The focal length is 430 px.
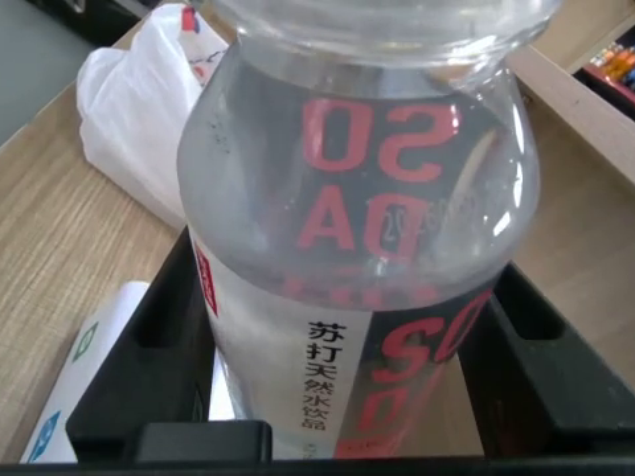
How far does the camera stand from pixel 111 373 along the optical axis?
73mm

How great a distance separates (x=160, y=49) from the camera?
272 millimetres

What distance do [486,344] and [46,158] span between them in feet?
0.947

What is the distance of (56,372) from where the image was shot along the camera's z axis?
196 mm

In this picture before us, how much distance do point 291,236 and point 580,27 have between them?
2.632 feet

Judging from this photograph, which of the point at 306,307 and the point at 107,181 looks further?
the point at 107,181

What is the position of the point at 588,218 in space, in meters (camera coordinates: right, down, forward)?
(0.207, -0.015, 0.345)

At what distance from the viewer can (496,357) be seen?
0.285ft

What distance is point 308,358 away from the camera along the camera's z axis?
0.259 feet

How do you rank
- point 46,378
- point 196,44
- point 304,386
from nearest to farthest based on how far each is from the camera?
point 304,386 < point 46,378 < point 196,44

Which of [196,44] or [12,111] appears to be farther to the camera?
[12,111]

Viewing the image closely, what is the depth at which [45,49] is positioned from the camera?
1.428m

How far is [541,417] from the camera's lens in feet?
0.233

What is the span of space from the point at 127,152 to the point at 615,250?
34.6 cm

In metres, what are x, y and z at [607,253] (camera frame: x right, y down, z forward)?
(0.209, 0.011, 0.326)

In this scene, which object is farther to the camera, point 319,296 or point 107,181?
point 107,181

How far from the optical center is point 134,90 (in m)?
0.277

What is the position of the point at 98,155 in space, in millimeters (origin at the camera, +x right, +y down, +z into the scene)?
(-152, -58, 289)

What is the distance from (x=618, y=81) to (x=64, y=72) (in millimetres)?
2106

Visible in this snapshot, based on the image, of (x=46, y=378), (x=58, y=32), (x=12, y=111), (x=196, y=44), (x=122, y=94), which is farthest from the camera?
(x=58, y=32)

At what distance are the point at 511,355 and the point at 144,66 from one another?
280 millimetres

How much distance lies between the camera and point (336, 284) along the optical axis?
66mm

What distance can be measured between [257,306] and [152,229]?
0.828 ft
